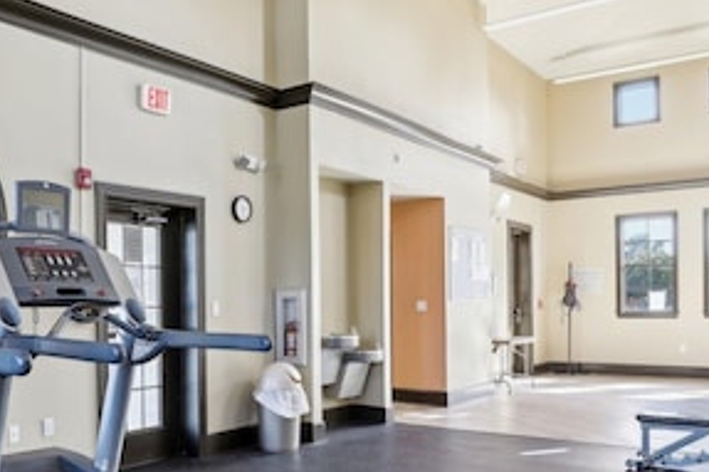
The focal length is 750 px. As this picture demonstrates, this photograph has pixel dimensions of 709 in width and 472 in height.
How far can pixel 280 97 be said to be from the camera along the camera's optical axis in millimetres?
6887

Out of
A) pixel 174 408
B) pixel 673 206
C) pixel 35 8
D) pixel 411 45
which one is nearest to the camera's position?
pixel 35 8

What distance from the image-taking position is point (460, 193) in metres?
9.48

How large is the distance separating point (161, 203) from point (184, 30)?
1.41 m

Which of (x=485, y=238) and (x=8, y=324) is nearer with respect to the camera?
(x=8, y=324)

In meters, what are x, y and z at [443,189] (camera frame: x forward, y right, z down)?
(9.02, 0.98, -0.51)

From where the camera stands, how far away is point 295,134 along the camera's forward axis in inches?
269

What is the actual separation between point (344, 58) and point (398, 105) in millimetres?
1110

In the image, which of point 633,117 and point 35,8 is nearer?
point 35,8

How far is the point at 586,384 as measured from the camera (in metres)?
11.3

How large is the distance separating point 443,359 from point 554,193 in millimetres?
5520

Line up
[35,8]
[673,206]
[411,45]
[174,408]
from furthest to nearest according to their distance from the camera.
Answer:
[673,206]
[411,45]
[174,408]
[35,8]

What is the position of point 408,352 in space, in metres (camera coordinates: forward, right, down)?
(9.09, 0.62, 1.42)

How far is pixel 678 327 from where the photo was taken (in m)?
12.2

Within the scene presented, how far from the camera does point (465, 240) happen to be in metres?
9.46

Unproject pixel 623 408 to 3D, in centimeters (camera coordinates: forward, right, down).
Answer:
(879, 298, 199)

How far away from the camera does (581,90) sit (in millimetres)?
13458

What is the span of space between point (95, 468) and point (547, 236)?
1058cm

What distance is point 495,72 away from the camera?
11.9 m

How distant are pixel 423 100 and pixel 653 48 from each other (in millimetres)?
4946

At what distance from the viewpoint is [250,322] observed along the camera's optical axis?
21.4ft

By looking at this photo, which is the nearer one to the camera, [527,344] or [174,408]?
[174,408]

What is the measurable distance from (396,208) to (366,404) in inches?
99.0
